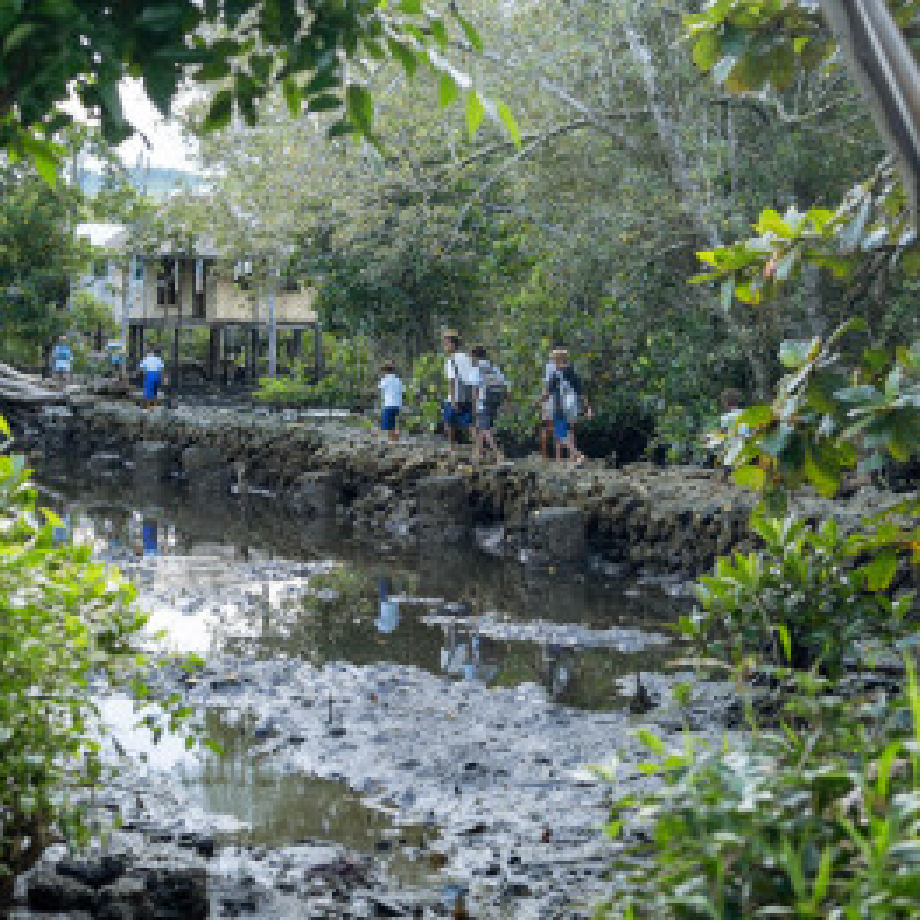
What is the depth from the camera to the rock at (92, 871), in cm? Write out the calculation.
Edge pixels: (57, 872), (127, 866)
Physical span parallel to the image plane: about 27.1 cm
Apparent span = sqrt((127 - 57)^2 + (872 - 866)^2) = 70 px
Focal length: about 1420 px
Depth = focal length * physical span / apparent span = 1420 * 27.1 / 70 = 549.7 cm
